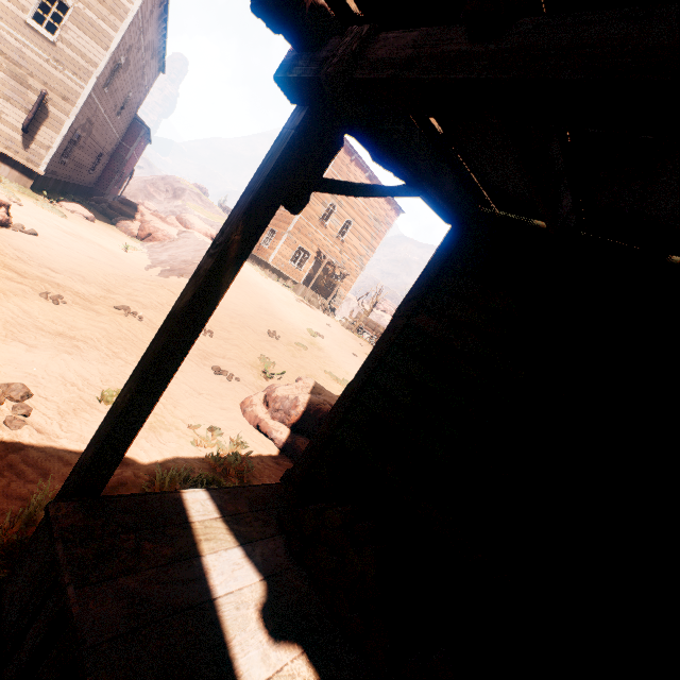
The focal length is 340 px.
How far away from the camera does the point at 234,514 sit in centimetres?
248

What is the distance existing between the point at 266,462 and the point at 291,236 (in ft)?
70.5

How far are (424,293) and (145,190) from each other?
205 feet

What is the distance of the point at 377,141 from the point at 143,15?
20.9m

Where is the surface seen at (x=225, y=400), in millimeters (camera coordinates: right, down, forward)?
(-2354, 1237, 7008)

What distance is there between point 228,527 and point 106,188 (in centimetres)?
3318

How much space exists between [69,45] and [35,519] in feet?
63.5

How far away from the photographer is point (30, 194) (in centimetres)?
1360

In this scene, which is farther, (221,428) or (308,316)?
(308,316)

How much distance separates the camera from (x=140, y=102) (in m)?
25.3

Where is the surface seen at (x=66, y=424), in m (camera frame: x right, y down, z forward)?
(-2.97, 0.92, 3.69)

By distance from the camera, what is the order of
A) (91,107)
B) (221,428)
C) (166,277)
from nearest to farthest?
(221,428) < (166,277) < (91,107)

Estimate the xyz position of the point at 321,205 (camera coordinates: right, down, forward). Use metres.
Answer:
(-1.37, -9.91, 25.08)

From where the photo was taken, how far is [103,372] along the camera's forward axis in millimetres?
5133

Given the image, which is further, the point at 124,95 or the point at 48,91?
the point at 124,95

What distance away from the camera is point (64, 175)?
1777 cm

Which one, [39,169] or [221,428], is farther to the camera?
[39,169]

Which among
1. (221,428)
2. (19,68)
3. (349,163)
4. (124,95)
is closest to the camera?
(221,428)

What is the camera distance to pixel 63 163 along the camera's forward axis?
1630 centimetres

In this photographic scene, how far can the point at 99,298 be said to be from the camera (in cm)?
799

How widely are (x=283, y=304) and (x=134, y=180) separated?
2148 inches

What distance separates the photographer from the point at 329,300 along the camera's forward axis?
87.8 ft

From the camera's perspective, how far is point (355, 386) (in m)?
3.26
